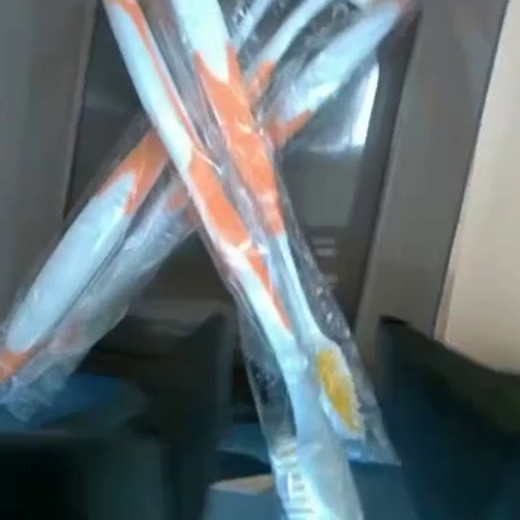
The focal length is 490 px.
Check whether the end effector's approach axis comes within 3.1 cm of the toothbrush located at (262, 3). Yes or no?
No.
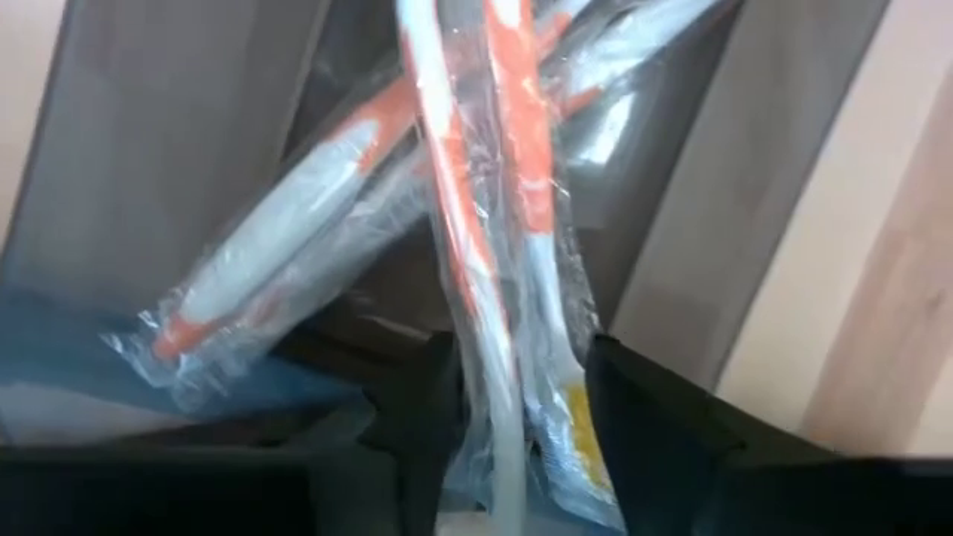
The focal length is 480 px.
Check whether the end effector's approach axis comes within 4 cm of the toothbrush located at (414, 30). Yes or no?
No.
